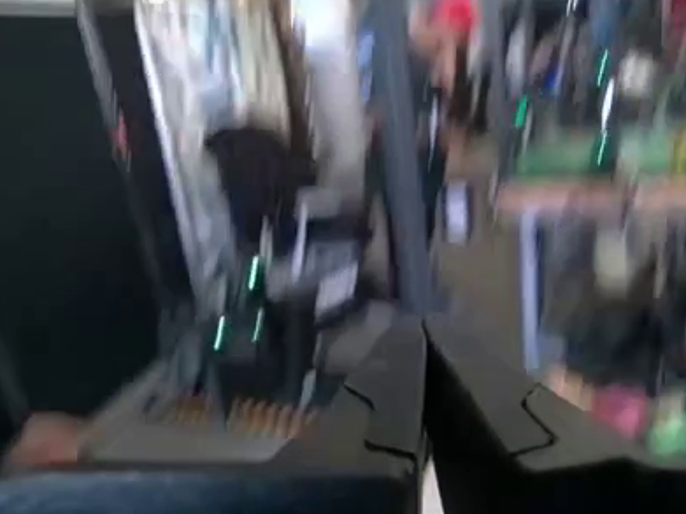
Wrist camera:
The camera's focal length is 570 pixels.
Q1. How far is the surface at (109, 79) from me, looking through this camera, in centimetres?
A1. 268.9cm

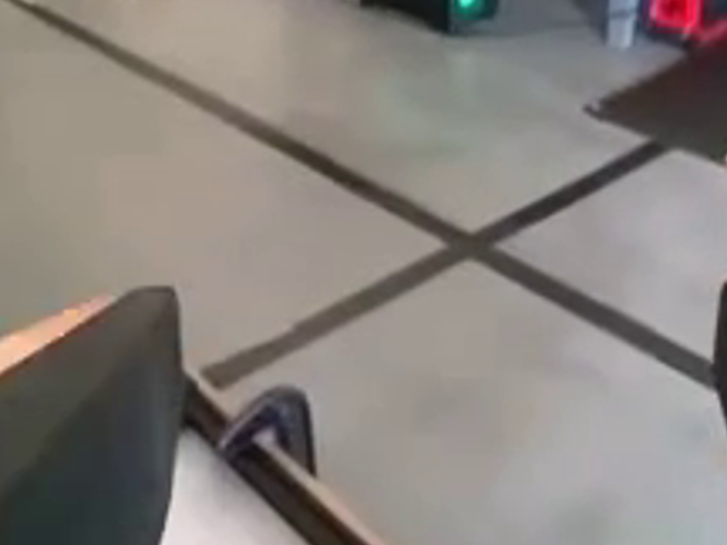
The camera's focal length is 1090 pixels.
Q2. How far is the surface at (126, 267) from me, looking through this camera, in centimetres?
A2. 249.3cm

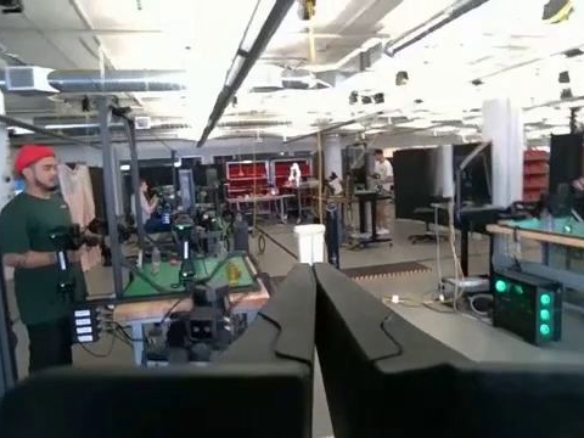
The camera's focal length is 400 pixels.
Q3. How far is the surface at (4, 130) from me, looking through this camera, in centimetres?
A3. 460.9cm

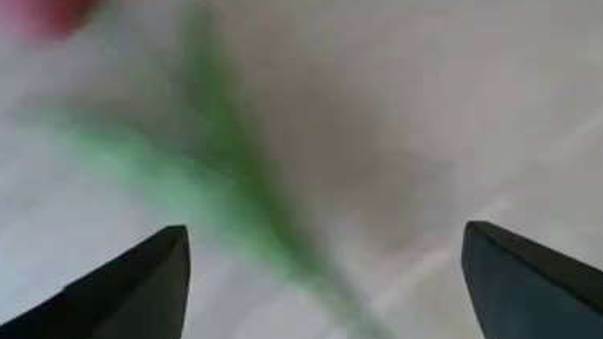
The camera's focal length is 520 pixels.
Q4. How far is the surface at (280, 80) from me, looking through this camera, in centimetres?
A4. 16.4cm

